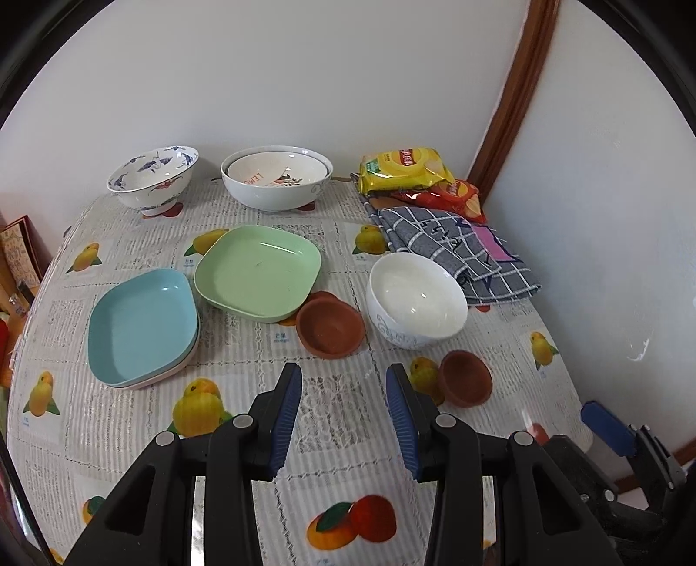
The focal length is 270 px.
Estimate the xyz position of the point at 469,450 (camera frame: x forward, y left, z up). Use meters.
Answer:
(0.063, -0.036, -0.042)

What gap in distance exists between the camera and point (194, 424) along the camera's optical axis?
0.21 metres

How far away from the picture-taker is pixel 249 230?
1.140 feet

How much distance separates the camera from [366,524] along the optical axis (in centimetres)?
18.1

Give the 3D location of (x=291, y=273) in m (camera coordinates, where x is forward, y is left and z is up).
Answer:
(0.343, 0.068, 0.039)

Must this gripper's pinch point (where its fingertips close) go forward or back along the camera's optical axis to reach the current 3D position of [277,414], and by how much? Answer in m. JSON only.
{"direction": "back", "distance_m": 0.048}

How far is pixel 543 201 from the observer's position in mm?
462

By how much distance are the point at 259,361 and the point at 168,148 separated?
46.3cm

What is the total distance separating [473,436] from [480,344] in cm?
30.8

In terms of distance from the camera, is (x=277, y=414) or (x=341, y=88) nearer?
(x=277, y=414)

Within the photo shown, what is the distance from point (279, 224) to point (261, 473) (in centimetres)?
38.4

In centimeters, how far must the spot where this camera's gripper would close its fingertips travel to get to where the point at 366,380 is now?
15.5

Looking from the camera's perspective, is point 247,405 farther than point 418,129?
No

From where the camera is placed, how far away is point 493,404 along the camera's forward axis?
0.28 m

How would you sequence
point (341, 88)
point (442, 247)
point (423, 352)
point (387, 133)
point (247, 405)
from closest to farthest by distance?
1. point (247, 405)
2. point (423, 352)
3. point (442, 247)
4. point (341, 88)
5. point (387, 133)

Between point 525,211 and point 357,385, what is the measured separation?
58.6 centimetres

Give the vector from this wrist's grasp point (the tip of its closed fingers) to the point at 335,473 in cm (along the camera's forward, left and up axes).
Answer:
(7.8, 0.7, -12.0)

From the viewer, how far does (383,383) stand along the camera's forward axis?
276 mm

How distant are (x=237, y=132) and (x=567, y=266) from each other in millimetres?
745

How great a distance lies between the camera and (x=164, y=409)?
20.5 centimetres

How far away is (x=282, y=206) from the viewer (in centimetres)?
39.2

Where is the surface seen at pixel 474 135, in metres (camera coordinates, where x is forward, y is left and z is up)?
(0.536, -0.341, 0.436)

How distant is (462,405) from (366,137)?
542 millimetres

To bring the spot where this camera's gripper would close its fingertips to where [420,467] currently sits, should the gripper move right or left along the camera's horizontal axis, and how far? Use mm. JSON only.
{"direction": "right", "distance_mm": 23}

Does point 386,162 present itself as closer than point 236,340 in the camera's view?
No

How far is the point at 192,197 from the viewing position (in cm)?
42.0

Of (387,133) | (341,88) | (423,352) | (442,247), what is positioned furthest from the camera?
(387,133)
